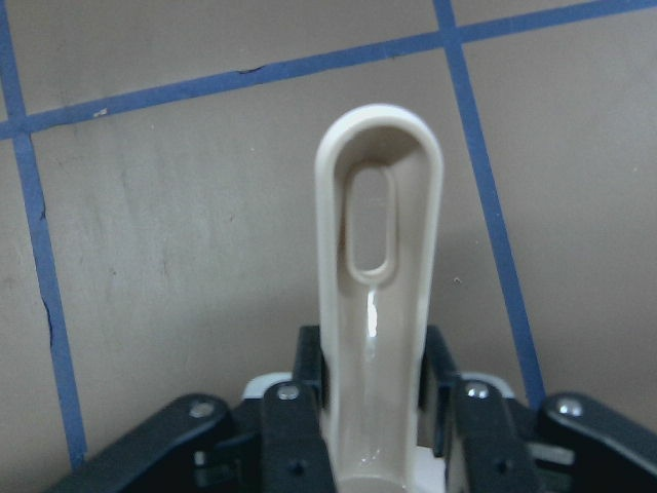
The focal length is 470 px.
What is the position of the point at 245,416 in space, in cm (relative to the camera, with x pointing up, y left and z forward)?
(-3.9, 2.0, 10.9)

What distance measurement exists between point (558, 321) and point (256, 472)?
0.193 meters

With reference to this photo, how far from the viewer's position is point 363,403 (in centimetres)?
16.0

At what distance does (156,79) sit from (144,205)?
7.0 cm

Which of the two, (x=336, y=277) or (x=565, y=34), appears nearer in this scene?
(x=336, y=277)

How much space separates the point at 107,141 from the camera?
25.5 cm

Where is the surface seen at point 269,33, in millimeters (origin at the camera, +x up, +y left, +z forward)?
(117, 35, 261)

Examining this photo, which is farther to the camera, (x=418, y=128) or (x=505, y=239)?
(x=505, y=239)

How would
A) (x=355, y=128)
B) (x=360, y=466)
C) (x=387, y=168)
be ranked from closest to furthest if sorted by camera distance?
(x=355, y=128) < (x=387, y=168) < (x=360, y=466)

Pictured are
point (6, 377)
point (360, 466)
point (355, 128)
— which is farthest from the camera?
point (6, 377)

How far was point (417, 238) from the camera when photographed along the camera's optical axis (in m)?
0.136

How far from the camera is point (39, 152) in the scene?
0.255 metres

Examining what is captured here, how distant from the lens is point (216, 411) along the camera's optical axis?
0.330ft

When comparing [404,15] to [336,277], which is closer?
[336,277]

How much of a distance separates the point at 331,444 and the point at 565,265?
0.539 feet

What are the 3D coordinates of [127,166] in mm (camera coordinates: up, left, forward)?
(42, 110, 254)

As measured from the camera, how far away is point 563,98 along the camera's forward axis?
0.258m

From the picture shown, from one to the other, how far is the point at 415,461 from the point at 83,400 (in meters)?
0.174

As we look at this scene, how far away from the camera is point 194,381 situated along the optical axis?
0.243 metres

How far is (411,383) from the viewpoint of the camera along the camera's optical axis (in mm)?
146

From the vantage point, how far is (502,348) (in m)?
0.244

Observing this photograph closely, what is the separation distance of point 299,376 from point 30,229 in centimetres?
20.5

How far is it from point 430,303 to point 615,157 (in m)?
0.127
